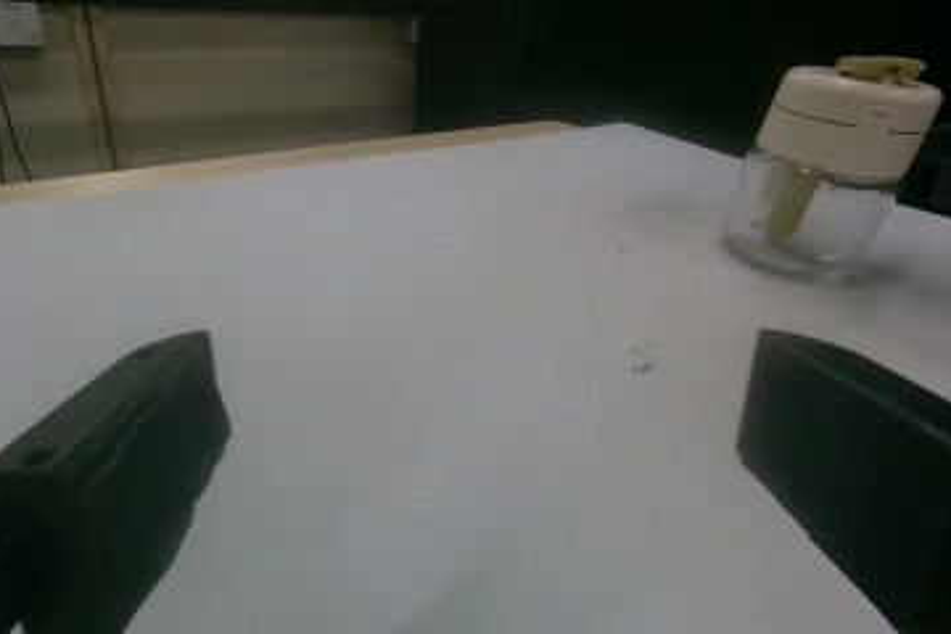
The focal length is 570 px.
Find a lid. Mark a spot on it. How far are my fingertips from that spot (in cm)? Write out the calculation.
Where the fingertips would meet: pixel (474, 350), depth ≈ 11.2 cm
Lid: pixel (849, 120), depth ≈ 30.6 cm
Ahead = object depth - fingertip depth = 30.6 - 11.2 = 19.4 cm
Right of the fingertips ≈ 22.1 cm
Down from the fingertips ≈ -11.2 cm
Total distance = √(ahead² + right² + down²) = √(19.4² + 22.1² + (-11.2)²) = 31.5 cm
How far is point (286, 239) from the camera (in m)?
0.34
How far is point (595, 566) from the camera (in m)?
0.17
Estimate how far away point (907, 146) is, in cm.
30.7
